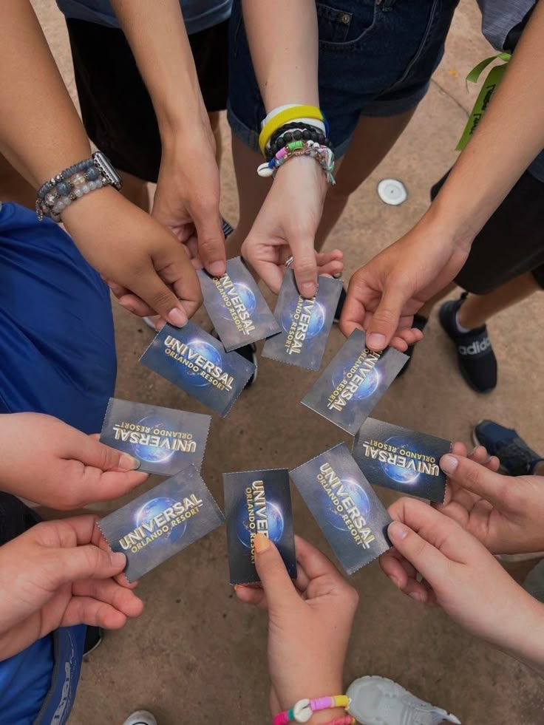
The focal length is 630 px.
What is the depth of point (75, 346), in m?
0.53
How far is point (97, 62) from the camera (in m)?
0.56
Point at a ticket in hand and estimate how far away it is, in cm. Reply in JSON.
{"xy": [344, 507], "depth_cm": 52.0}
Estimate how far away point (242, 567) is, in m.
0.51
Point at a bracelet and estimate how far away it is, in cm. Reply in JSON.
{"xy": [75, 185], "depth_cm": 46.9}
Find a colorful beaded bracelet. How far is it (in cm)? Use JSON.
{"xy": [301, 151], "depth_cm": 53.6}
